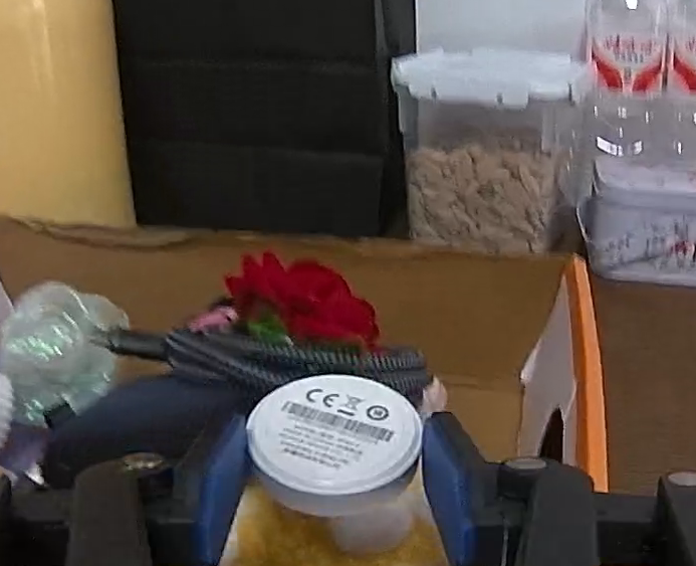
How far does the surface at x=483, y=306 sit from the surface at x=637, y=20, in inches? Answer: 11.3 inches
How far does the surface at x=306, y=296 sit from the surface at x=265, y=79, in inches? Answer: 12.8 inches
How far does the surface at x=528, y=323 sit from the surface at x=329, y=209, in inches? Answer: 8.8 inches
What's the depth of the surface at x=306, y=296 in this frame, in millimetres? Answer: 224 millimetres
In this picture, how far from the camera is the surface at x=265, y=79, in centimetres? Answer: 51.0 centimetres
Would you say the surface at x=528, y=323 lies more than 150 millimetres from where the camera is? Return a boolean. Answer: true
